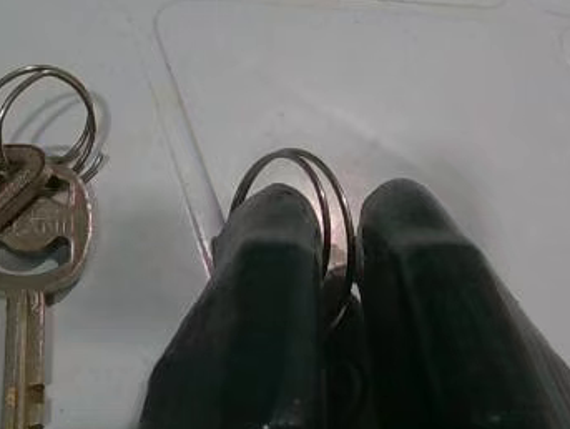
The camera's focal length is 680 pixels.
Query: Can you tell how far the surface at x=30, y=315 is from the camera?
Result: ~103 mm.
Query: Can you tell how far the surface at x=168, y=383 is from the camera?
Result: ~72 mm.
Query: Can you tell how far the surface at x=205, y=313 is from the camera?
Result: ~79 mm.
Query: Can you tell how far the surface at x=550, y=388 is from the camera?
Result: ~64 mm.
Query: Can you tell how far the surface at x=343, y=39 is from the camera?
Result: ~157 mm.
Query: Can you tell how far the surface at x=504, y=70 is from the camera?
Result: ~168 mm.
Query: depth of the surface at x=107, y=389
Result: ~102 mm.
